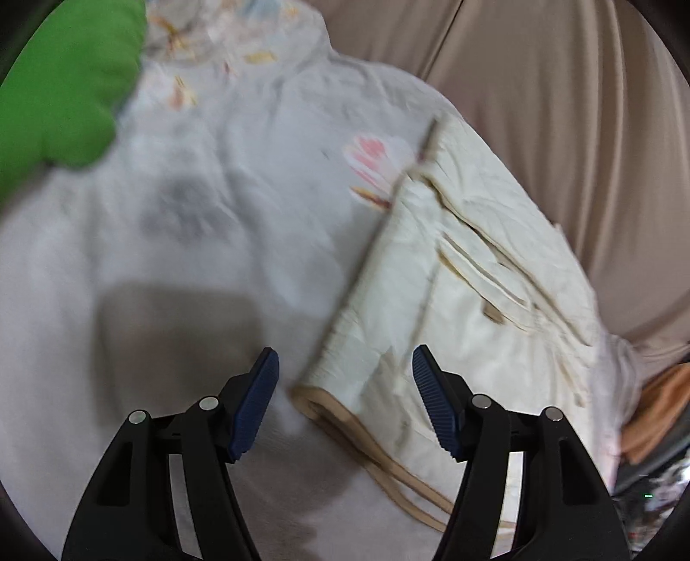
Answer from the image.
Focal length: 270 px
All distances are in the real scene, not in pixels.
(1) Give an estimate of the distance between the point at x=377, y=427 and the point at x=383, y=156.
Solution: That's roughly 29.6 centimetres.
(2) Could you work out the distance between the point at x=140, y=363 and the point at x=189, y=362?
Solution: Looks like 2.5 centimetres.
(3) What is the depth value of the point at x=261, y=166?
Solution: 20.2 centimetres, roughly.
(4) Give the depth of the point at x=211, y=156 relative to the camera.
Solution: I'd say 17.7 centimetres.
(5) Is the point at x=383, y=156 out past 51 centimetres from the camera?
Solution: no
